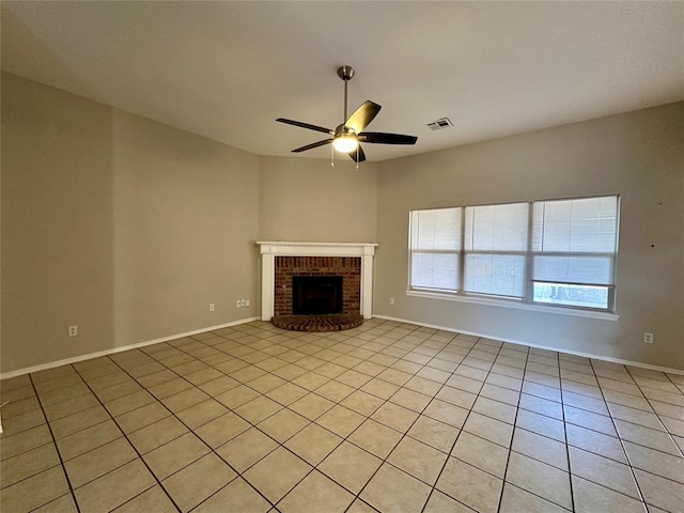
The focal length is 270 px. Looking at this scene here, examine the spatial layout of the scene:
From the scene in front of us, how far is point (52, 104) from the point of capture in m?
2.80

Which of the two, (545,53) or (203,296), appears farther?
(203,296)

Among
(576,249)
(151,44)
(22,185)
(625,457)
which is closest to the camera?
(625,457)

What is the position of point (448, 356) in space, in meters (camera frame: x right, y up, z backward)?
(1.31, -1.23, -3.36)

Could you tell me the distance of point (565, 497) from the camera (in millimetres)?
1487

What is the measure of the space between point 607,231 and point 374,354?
10.4ft

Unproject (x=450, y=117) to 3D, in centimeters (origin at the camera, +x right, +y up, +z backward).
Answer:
(130, 167, -327)

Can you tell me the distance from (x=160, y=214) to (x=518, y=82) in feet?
14.2

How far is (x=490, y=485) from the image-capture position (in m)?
1.55

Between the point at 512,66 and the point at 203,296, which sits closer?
the point at 512,66

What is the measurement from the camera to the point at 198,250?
13.3ft

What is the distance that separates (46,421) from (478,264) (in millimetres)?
4911

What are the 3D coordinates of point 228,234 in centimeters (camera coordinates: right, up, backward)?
(-185, 36, -446)

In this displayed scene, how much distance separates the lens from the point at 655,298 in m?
3.03

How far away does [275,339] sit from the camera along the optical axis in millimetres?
3889

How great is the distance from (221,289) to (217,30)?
3.38 metres

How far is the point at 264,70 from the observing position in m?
2.46

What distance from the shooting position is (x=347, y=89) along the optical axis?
8.95 ft

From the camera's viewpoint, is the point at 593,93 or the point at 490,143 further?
the point at 490,143

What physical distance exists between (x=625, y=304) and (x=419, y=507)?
3.45 metres

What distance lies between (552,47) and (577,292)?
2.83 metres

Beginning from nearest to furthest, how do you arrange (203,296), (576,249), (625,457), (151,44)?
(625,457)
(151,44)
(576,249)
(203,296)

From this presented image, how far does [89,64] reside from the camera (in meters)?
2.44
